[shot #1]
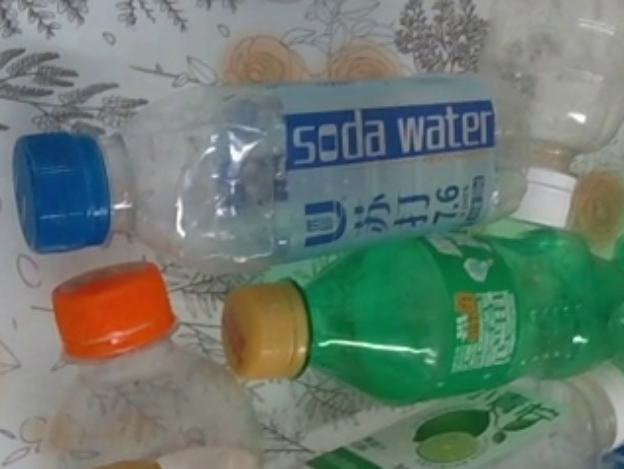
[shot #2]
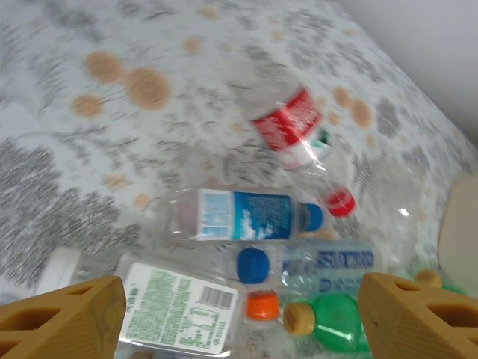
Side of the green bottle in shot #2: right.
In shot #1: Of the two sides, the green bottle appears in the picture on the right.
